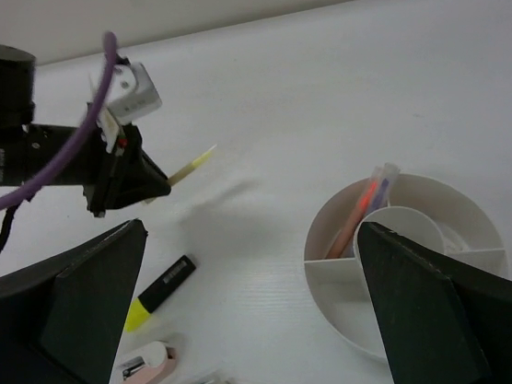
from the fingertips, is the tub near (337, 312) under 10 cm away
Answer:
nope
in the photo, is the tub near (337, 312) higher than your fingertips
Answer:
nope
